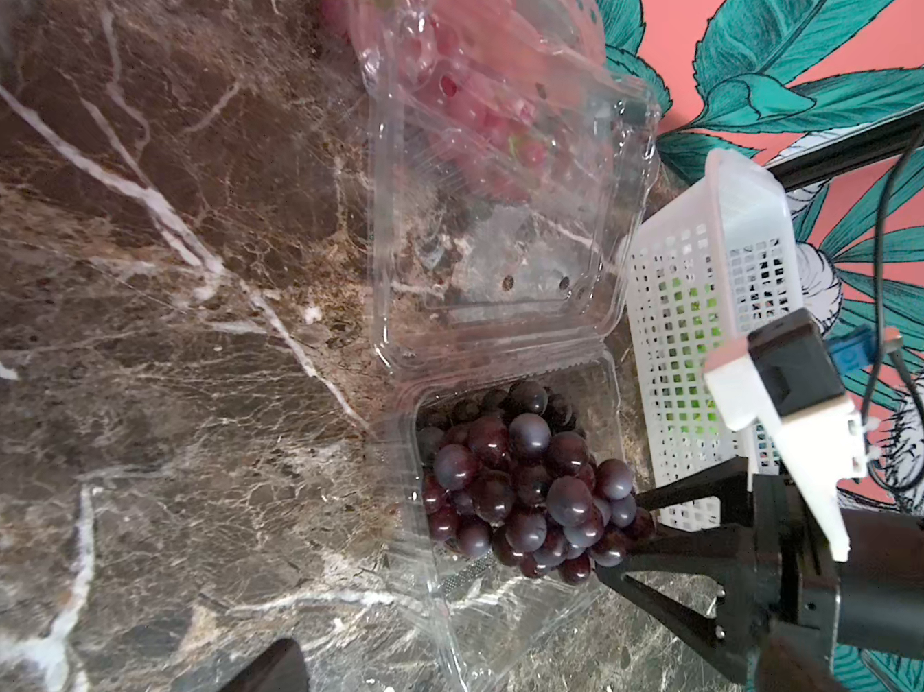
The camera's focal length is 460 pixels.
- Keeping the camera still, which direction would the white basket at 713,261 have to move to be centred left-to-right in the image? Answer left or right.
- left
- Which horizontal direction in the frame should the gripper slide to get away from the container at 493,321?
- right
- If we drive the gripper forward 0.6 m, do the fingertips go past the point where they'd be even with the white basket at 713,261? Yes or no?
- yes
